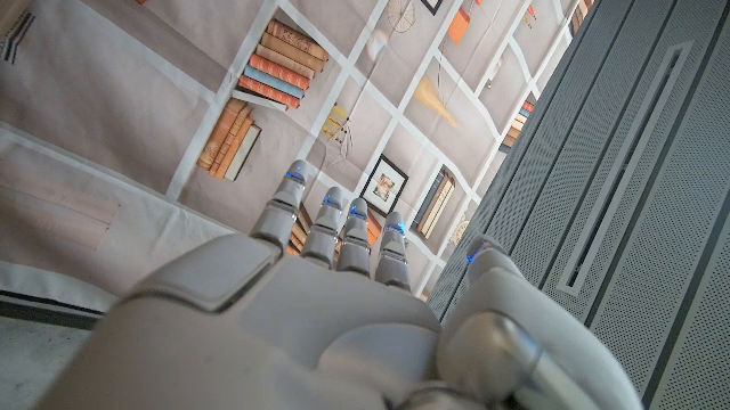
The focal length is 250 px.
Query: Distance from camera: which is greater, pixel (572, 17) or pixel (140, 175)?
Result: pixel (572, 17)
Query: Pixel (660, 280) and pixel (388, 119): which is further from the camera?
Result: pixel (660, 280)
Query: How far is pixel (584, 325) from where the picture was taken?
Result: ~98.9 cm
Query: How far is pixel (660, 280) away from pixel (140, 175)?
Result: ~150.2 cm
